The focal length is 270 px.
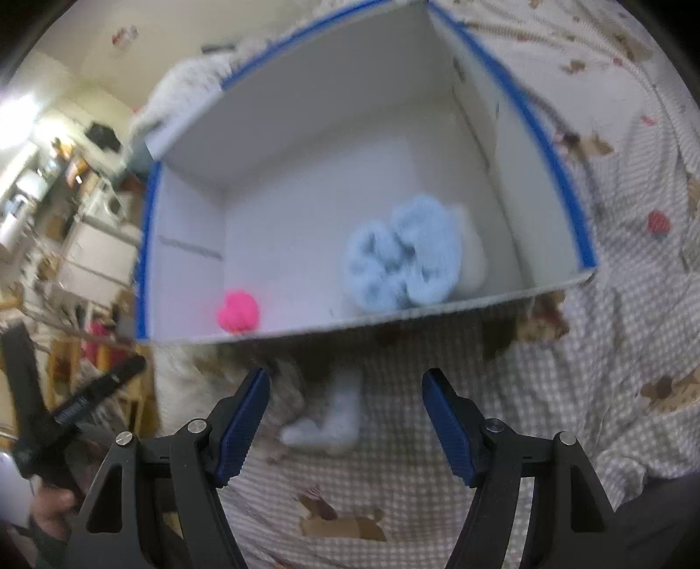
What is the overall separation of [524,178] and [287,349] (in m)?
0.235

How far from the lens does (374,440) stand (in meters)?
0.175

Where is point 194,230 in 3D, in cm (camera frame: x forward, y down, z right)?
(28.8, -9.2, -19.1)

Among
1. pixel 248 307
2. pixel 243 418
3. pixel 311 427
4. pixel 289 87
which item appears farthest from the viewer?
pixel 248 307

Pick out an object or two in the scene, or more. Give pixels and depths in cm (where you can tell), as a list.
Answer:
- checked blanket (438, 438)
- pale sock (333, 420): 17.4 cm
- box (394, 313)
- pink ball (239, 312): 26.7 cm

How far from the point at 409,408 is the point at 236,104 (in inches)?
12.36

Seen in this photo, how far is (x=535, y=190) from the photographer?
4.02 inches

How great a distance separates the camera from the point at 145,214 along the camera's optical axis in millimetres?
226

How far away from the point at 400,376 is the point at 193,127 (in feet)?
1.048

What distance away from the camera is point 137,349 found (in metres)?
1.208

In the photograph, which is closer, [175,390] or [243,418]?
[243,418]

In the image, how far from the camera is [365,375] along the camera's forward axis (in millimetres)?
207

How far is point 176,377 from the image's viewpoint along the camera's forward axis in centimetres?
32.6

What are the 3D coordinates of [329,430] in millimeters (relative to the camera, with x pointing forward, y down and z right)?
(169, 86, -12)

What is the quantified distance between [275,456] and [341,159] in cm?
29.3

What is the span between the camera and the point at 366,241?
0.607 ft

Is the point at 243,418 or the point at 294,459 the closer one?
the point at 243,418

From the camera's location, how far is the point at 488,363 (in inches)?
6.38
